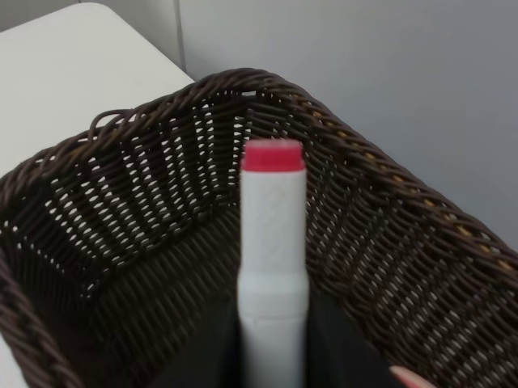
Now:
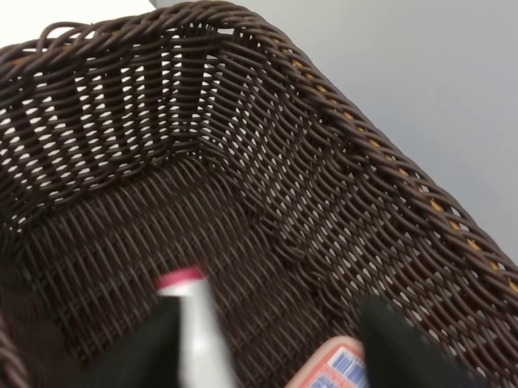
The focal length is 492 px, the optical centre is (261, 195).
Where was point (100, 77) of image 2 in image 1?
[145, 152]
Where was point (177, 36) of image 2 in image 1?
[207, 105]
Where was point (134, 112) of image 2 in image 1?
[177, 177]
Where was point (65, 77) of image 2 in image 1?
[115, 158]
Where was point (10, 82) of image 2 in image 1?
[69, 171]
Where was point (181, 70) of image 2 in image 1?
[214, 134]
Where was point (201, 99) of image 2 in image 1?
[234, 155]
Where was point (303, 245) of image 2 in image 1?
[345, 279]
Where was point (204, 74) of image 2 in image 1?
[234, 133]
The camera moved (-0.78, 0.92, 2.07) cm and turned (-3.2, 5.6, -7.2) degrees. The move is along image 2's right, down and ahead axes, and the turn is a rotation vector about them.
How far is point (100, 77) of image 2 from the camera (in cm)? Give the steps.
In image 1: (145, 152)
Lens distortion: small
With the camera's turn undone = (145, 152) rotated by (3.2, -5.6, 7.2) degrees = (100, 105)
Parallax in y = 105 - 77 = 28 px
Pixels from centre = 105 - 195 = -90 px
Depth = (focal length * move down - pixels from centre * move ahead) / parallax = (492 * 0.92 - (-90) * 2.07) / 28 = (452.64 - (-186.3)) / 28 = 638.94 / 28 = 22.8 cm
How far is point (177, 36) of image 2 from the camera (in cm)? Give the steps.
In image 1: (207, 105)
Lens distortion: small
With the camera's turn undone = (207, 105) rotated by (3.2, -5.6, 7.2) degrees = (171, 65)
Parallax in y = 65 - 36 = 29 px
Pixels from centre = 65 - 195 = -130 px
Depth = (focal length * move down - pixels from centre * move ahead) / parallax = (492 * 0.92 - (-130) * 2.07) / 29 = (452.64 - (-269.1)) / 29 = 721.74 / 29 = 24.9 cm
